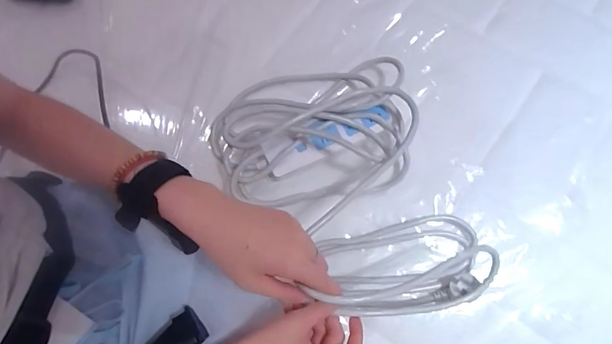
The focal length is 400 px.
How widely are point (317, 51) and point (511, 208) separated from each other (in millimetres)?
325

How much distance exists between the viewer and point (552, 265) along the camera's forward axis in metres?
0.468

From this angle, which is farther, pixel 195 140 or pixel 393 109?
pixel 195 140

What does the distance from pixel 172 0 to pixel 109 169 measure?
360mm

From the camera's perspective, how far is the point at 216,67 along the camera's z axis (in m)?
0.555

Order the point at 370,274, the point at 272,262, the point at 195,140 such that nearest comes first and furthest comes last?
the point at 272,262 < the point at 370,274 < the point at 195,140

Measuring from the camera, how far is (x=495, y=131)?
0.521 meters

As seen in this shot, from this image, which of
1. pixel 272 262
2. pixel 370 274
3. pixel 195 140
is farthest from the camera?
pixel 195 140

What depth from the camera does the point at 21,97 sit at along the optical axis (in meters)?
0.321

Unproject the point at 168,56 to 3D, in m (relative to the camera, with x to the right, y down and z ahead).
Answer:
(-0.193, -0.162, 0.559)

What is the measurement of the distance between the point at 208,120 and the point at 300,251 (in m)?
0.295

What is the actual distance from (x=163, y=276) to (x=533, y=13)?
23.99 inches

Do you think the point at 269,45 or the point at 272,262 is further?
the point at 269,45

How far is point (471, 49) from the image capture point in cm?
54.5

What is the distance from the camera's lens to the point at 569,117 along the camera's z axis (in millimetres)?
529

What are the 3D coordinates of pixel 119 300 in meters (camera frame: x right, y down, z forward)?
(-0.171, 0.118, 0.365)

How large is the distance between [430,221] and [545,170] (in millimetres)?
167

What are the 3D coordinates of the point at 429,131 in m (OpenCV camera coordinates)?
(0.161, -0.052, 0.516)

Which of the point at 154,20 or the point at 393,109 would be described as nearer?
the point at 393,109

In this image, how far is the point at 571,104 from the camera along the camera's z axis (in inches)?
21.10

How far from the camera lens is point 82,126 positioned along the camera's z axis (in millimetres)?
336

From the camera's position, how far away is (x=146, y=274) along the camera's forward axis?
0.412 metres

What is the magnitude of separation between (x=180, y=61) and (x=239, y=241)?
348 millimetres
